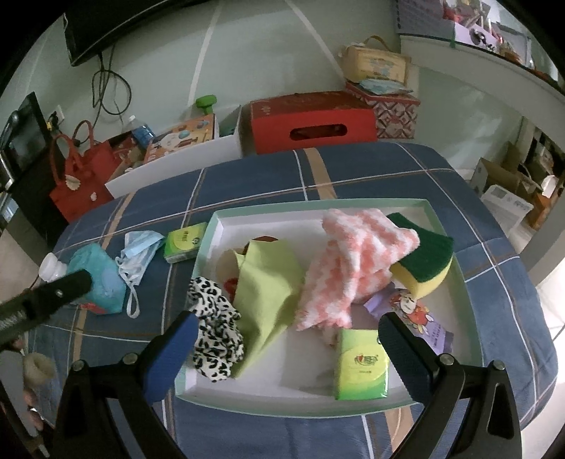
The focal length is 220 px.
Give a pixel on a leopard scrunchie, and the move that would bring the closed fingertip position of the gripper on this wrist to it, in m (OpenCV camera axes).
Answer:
(211, 324), offset (-0.059, 0.022, 0.026)

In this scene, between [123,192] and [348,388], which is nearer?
[348,388]

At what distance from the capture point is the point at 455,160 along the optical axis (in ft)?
2.802

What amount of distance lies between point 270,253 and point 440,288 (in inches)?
7.72

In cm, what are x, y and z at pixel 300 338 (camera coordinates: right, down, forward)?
(1.4, 8.5, 19.6)

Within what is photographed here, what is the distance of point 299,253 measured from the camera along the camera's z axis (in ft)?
0.831

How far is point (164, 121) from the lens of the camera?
59.8 centimetres

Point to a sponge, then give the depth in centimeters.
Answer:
(423, 257), 17.1 centimeters

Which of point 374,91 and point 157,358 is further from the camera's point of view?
point 374,91

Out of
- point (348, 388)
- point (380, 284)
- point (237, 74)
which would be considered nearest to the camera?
point (348, 388)

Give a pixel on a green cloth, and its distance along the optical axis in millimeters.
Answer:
(268, 282), 184 millimeters

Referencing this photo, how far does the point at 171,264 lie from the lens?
10.74 inches

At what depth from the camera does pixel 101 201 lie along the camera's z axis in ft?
1.572

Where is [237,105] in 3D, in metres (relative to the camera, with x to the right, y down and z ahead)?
(-0.165, -0.494, 0.615)

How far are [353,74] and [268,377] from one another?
30.66 inches

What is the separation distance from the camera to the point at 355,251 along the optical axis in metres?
0.161

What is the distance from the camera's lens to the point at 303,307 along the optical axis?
0.172 metres

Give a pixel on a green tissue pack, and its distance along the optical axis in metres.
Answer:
(360, 367), 0.149 metres

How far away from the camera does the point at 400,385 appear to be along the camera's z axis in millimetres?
152

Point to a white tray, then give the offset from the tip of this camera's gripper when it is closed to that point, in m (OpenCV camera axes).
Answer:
[457, 306], offset (0.185, 0.026, 0.047)

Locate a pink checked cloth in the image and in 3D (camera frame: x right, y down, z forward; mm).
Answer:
(353, 261), at (51, 9, 160)

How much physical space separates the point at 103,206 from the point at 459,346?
0.757 meters

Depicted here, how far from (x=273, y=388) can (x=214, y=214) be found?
8.55 inches
